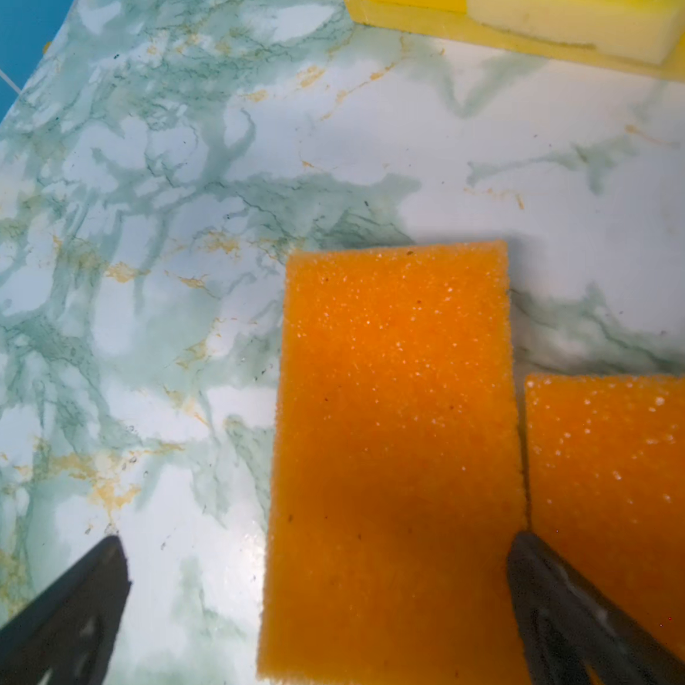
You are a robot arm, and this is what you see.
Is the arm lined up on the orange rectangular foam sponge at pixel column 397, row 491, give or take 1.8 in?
Yes
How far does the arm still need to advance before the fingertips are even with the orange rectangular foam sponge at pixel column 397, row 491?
The orange rectangular foam sponge at pixel column 397, row 491: 0.8 in.
